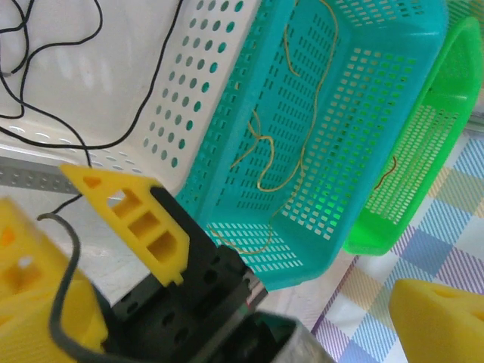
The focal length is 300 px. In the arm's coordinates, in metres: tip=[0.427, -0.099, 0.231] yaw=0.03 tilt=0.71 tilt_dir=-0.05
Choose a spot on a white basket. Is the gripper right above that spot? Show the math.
White basket: at (91, 83)
Spot straight below the gripper: (169, 229)
Offset right in the picture: about 0.026 m (measured parallel to the ground, though from here the point appears left of the landing spot)
Offset up in the picture: about 0.033 m
Picture right, in the arm's axes = (cos(yaw), sin(yaw)) = (cos(0.03), sin(0.03)) = (1.000, 0.030)
Picture up, in the arm's axes = (-sin(yaw), cos(yaw)) = (-0.030, 1.000)
Move = offset right * picture right + offset up * picture up = 0.026 * (1.000, 0.030) + 0.033 * (-0.030, 1.000) = (0.025, 0.034) m
Goal = tip + move = (0.427, -0.099) + (0.025, 0.034) = (0.452, -0.065) m
Length of the move = sqrt(0.025^2 + 0.034^2) = 0.042 m
Lined up (within 0.02 m)? 0.042 >= 0.02, so no
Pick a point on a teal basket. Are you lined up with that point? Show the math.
Teal basket: at (390, 39)
Spot straight below the gripper: (169, 229)
Offset right in the picture: about 0.363 m
Offset up in the picture: about 0.052 m
Picture right, in the arm's axes = (cos(yaw), sin(yaw)) = (cos(0.03), sin(0.03)) = (1.000, 0.030)
Picture up, in the arm's axes = (-sin(yaw), cos(yaw)) = (-0.030, 1.000)
Move = offset right * picture right + offset up * picture up = 0.363 * (1.000, 0.030) + 0.052 * (-0.030, 1.000) = (0.361, 0.063) m
Goal = tip + move = (0.427, -0.099) + (0.361, 0.063) = (0.788, -0.036) m
Length of the move = sqrt(0.361^2 + 0.063^2) = 0.366 m
Lined up (within 0.02 m)? 0.366 >= 0.02, so no
